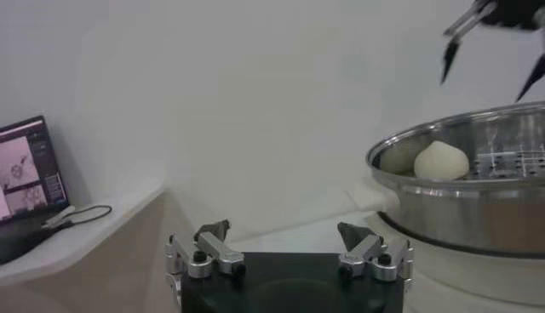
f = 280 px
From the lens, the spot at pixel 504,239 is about 249 mm away.
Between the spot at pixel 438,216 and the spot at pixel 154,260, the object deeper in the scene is the spot at pixel 154,260.
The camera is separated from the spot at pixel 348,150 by 700 mm.
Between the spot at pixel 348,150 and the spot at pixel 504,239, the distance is 460 mm.
